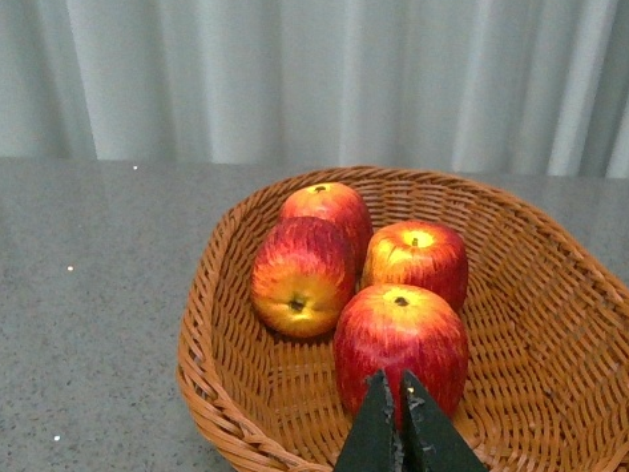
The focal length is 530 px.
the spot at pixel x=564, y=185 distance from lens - 62 centimetres.
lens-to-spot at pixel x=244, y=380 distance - 26 centimetres.
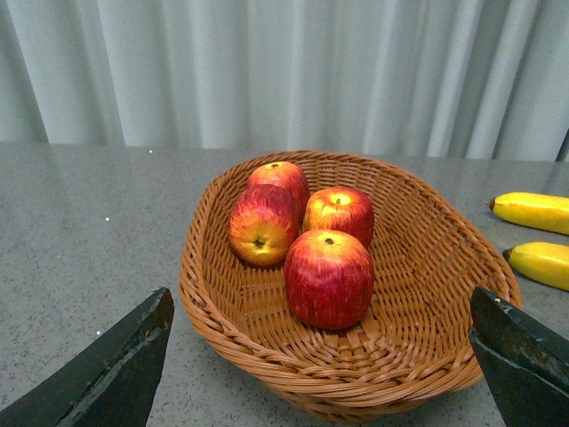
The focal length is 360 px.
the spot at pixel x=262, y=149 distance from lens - 69 centimetres.
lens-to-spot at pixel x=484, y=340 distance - 9 centimetres.
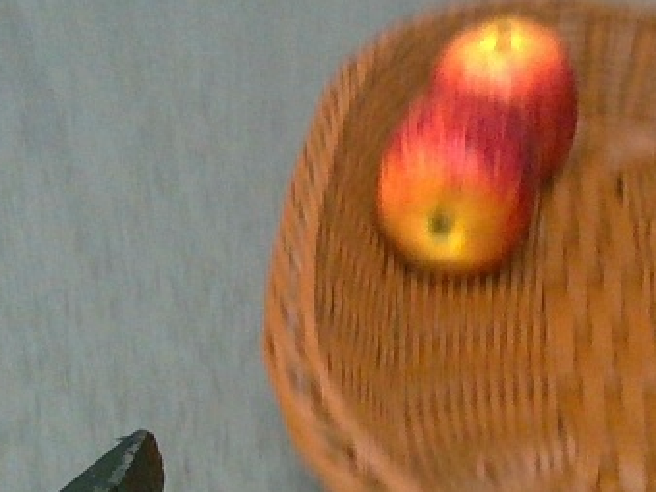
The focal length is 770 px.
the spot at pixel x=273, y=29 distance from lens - 53 centimetres.
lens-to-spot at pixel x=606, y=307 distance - 30 centimetres.
